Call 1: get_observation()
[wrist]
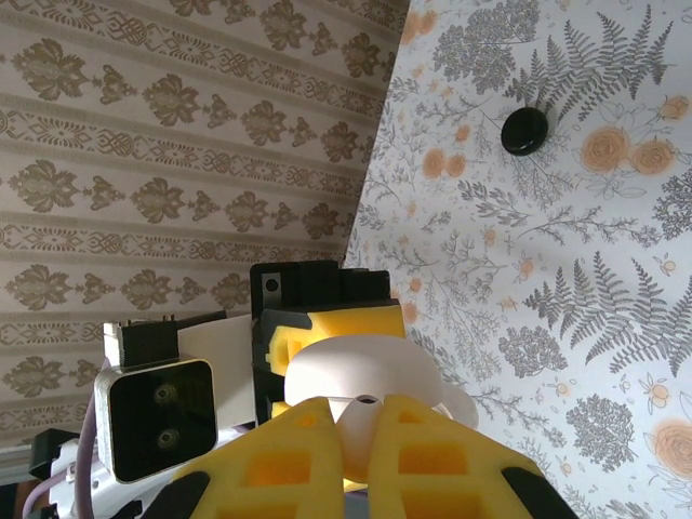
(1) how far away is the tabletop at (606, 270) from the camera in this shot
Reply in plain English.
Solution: That's 370 mm.
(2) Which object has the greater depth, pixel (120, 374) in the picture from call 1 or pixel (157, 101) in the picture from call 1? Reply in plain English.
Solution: Pixel (157, 101) in the picture from call 1, it's more distant.
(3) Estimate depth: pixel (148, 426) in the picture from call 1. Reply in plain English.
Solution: Roughly 163 mm from the viewpoint.
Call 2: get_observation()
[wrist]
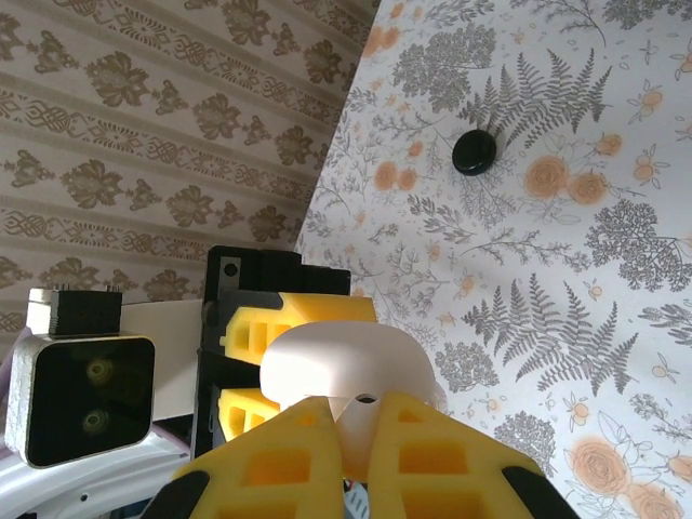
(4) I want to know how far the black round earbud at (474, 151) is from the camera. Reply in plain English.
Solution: Depth: 440 mm.
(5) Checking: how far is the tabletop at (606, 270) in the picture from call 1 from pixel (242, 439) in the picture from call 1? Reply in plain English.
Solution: Best guess: 386 mm.
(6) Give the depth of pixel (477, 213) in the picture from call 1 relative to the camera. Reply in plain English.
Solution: Maybe 493 mm.
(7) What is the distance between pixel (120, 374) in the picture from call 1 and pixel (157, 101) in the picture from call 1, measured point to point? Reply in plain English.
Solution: Close to 512 mm.
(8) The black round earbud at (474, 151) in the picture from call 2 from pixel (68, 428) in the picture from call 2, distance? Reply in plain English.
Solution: Looks like 411 mm.
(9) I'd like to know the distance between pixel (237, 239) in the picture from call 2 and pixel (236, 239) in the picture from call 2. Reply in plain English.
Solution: I get 2 mm.
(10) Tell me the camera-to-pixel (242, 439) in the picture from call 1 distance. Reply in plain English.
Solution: Approximately 73 mm.
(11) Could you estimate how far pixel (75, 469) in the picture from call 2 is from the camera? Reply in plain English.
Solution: That's 327 mm.
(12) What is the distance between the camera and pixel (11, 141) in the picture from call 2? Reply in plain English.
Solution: I'd say 500 mm.
